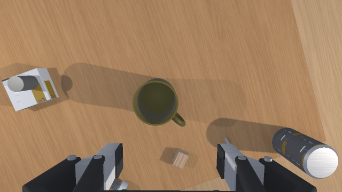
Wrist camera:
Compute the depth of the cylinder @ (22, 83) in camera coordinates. 39 cm
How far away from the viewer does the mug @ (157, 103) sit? 48 cm
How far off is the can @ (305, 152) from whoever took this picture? 39 cm
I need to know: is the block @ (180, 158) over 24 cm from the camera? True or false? True
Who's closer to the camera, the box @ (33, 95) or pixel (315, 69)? The box @ (33, 95)
